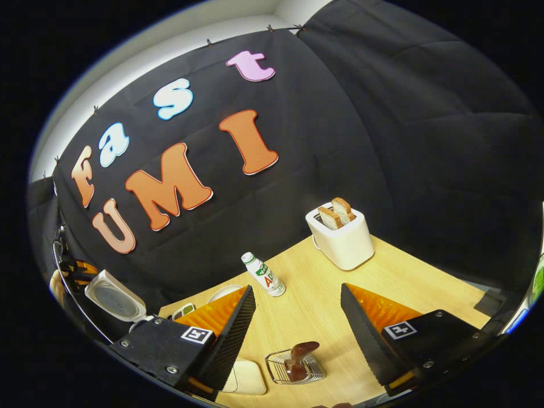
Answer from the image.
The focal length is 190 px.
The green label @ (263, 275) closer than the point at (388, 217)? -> Yes
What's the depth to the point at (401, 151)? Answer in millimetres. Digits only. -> 670
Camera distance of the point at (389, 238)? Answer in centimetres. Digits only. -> 99.4
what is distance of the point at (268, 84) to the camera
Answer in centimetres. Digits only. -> 73.2
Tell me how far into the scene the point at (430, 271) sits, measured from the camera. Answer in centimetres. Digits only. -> 26.8
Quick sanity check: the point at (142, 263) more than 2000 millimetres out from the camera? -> No
